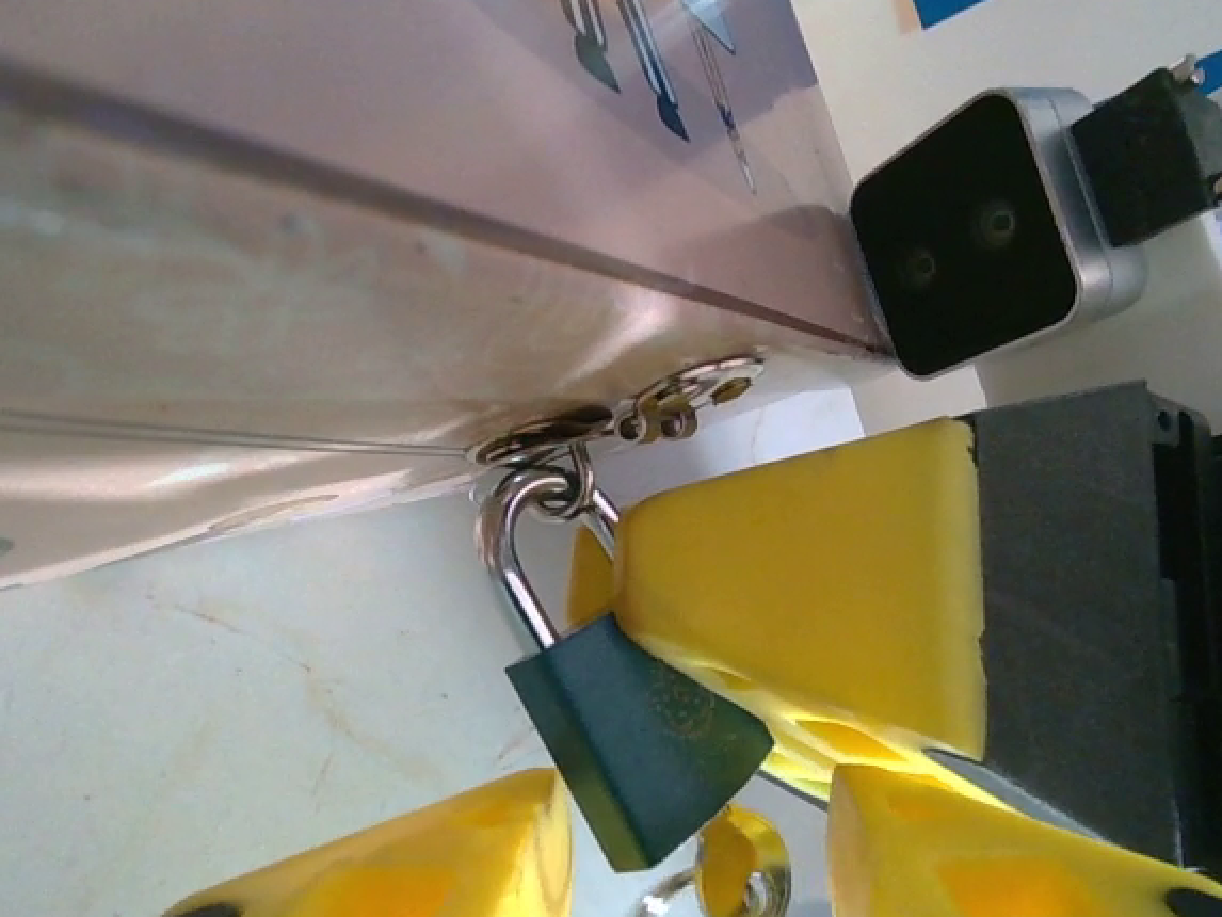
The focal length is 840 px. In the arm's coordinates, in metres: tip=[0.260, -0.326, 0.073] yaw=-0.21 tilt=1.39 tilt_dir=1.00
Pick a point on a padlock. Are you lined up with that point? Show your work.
Padlock: pixel (636, 732)
Going straight down, the gripper lands at: (697, 807)
Offset right in the picture ≈ -0.010 m
Offset up in the picture ≈ 0.005 m
Picture right, in the arm's axes = (cos(yaw), sin(yaw)) = (cos(-0.21), sin(-0.21)) = (0.978, -0.208)
Picture up, in the arm's axes = (-sin(yaw), cos(yaw)) = (0.208, 0.978)
Move = offset right * picture right + offset up * picture up = -0.010 * (0.978, -0.208) + 0.005 * (0.208, 0.978) = (-0.009, 0.007) m
Target = tip + move = (0.260, -0.326) + (-0.009, 0.007) = (0.251, -0.319) m
Distance to move = sqrt((-0.009)^2 + 0.007^2) = 0.011 m
Lined up (within 0.02 m)? 0.011 < 0.02, so yes
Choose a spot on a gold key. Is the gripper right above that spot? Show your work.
Gold key: pixel (751, 877)
Going straight down, the gripper lands at: (697, 807)
Offset right in the picture ≈ 0.009 m
Offset up in the picture ≈ -0.005 m
Picture right, in the arm's axes = (cos(yaw), sin(yaw)) = (cos(-0.21), sin(-0.21)) = (0.978, -0.208)
Picture up, in the arm's axes = (-sin(yaw), cos(yaw)) = (0.208, 0.978)
Move = offset right * picture right + offset up * picture up = 0.009 * (0.978, -0.208) + (-0.005) * (0.208, 0.978) = (0.008, -0.007) m
Target = tip + move = (0.260, -0.326) + (0.008, -0.007) = (0.268, -0.333) m
Distance to move = sqrt(0.008^2 + (-0.007)^2) = 0.011 m
Lined up (within 0.02 m)? 0.011 < 0.02, so yes
